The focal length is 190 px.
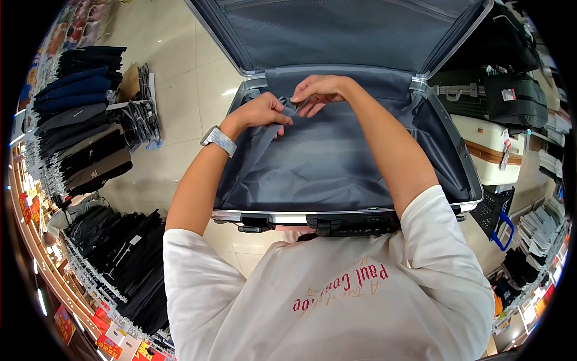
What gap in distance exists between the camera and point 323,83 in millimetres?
333

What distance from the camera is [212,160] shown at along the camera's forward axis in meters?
0.274

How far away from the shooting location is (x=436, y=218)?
177 mm

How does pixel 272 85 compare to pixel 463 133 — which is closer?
pixel 272 85

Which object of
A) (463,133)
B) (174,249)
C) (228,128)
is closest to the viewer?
(174,249)

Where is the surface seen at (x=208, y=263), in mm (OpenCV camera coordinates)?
(-126, 128, 228)

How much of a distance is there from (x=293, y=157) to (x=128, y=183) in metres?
2.267

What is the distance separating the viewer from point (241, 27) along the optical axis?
0.316 metres

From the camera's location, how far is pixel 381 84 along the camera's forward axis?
1.605ft

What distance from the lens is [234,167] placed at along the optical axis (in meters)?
0.468

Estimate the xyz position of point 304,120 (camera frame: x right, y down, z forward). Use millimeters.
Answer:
(33, -178, 586)

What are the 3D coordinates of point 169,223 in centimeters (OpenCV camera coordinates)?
(-20.3, 7.7, 24.5)

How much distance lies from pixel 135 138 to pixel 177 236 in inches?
53.78

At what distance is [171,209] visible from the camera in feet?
0.806

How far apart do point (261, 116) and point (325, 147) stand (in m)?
0.246

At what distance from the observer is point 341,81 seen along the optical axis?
1.065ft

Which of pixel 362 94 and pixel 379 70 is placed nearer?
pixel 362 94

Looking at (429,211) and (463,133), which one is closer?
(429,211)

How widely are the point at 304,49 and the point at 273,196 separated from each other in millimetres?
407

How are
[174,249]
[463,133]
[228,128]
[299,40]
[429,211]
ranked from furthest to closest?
[463,133] > [299,40] > [228,128] > [174,249] > [429,211]

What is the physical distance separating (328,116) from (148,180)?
1.826 m

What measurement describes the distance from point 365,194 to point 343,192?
0.060m

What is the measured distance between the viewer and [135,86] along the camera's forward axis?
87.1 cm
